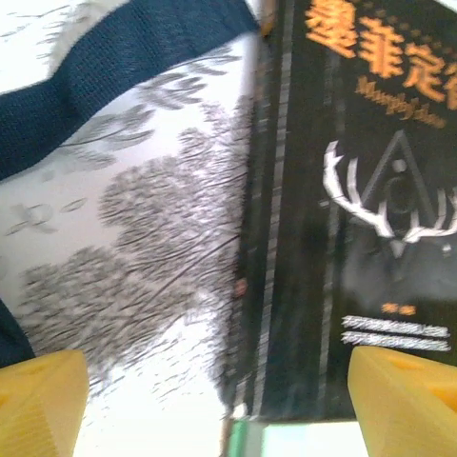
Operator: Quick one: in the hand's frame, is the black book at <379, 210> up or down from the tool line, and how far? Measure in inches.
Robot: up by 0.4
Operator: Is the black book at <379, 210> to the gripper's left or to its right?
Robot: right
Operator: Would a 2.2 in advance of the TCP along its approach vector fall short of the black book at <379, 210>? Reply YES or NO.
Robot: YES
